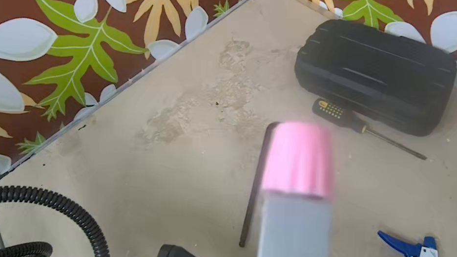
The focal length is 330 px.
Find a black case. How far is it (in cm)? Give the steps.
Position in the image: (382, 73)
Edges: (306, 41), (447, 101)
Apparent span = √((447 - 306)² + (101 - 41)²) = 153 px
Real span ≈ 24.2 cm
Depth = focal length × real span / apparent span = 330 × 24.2 / 153 = 52.2 cm
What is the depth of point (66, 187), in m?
0.57
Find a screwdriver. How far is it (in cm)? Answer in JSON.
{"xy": [326, 110], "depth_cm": 55.6}
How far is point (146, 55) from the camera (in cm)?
75.4
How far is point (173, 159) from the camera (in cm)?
57.1
